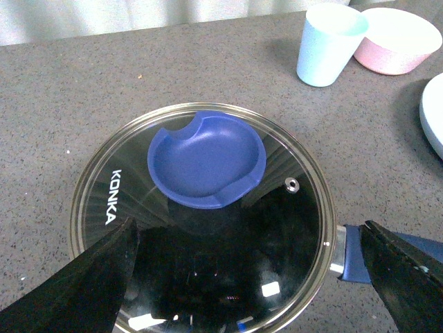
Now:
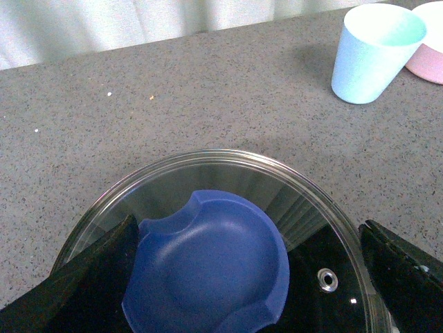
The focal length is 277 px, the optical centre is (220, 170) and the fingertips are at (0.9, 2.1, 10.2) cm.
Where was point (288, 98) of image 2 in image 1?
[260, 80]
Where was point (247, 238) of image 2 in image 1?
[236, 140]
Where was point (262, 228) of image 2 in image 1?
[247, 134]
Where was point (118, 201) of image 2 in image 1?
[129, 138]
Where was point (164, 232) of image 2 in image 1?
[177, 138]
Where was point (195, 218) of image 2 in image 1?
[198, 129]
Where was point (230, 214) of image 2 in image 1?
[224, 125]
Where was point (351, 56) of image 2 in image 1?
[311, 45]
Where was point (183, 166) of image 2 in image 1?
[180, 116]
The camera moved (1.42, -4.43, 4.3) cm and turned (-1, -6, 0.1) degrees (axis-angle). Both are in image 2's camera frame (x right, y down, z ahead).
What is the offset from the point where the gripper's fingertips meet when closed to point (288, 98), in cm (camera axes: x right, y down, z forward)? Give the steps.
Same point in image 1: (260, 80)
Lens distortion: small
Without the rotation = (260, 80) rotated by (1, 6, -0.1) degrees = (290, 73)
Parallax in y = 73 - 98 = -25 px
Pixels from centre = 73 - 170 = -97 px
Depth = (focal length · move down - pixels from centre · move ahead) / parallax = (277 · (-4.43) - (-97) · 4.3) / (-25) = (-1227.11 - (-417.1)) / (-25) = -810.01 / (-25) = 32.4 cm
Right of the camera = (x - centre x) · depth / focal length = (288 - 220) · 32.4 / 277 = 8.0 cm
Down from the camera = (y - centre y) · depth / focal length = (98 - 170) · 32.4 / 277 = -8.4 cm
From the fingertips = (right, down, depth) - fingertips = (8.0, -8.4, 32.4) - (0.9, 2.1, 10.2) = (7.1, -10.5, 22.2) cm
Between the fingers? no
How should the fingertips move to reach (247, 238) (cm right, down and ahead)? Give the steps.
Same point in image 1: (236, 140)
Lens distortion: small
Without the rotation = (236, 140) rotated by (1, 6, -0.1) degrees = (265, 135)
Parallax in y = 135 - 238 = -103 px
Pixels from centre = 135 - 170 = -35 px
Depth = (focal length · move down - pixels from centre · move ahead) / parallax = (277 · (-4.43) - (-35) · 4.3) / (-103) = (-1227.11 - (-150.5)) / (-103) = -1076.61 / (-103) = 10.5 cm
Right of the camera = (x - centre x) · depth / focal length = (247 - 220) · 10.5 / 277 = 1.0 cm
Down from the camera = (y - centre y) · depth / focal length = (238 - 170) · 10.5 / 277 = 2.6 cm
From the fingertips = (right, down, depth) - fingertips = (1.0, 2.6, 10.5) - (0.9, 2.1, 10.2) = (0.1, 0.5, 0.3) cm
Between the fingers? yes
